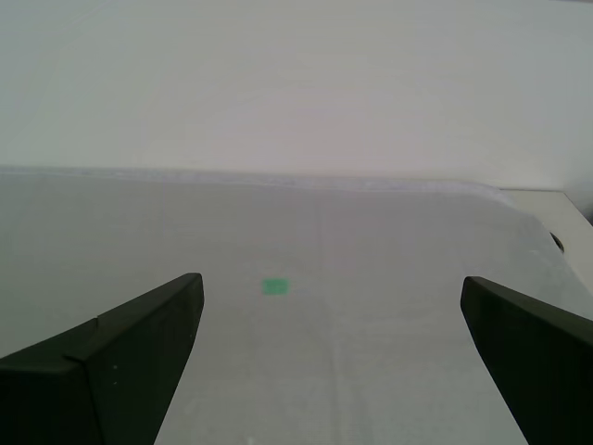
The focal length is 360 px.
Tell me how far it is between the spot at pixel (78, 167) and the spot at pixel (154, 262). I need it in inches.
8.4 inches
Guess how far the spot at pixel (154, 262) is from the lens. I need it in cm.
39.2 centimeters
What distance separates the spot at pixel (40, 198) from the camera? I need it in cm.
43.7 centimeters
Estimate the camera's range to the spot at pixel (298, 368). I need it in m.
0.331 meters
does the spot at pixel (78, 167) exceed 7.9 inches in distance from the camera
yes
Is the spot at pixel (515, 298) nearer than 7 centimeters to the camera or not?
no
